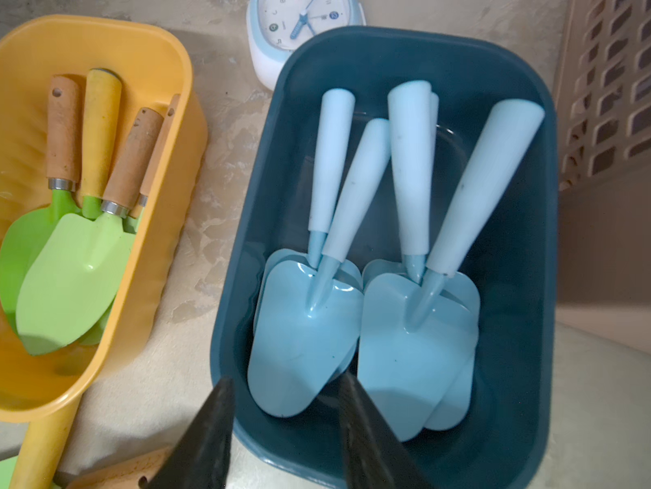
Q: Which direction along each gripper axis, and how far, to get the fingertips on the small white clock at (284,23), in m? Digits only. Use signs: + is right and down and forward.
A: -0.005, -0.140, 0.225
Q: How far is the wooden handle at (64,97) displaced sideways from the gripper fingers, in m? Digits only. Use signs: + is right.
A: -0.184
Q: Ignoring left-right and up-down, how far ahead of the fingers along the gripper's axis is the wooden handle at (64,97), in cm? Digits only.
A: 18.6
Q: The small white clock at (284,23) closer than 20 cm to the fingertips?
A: No.
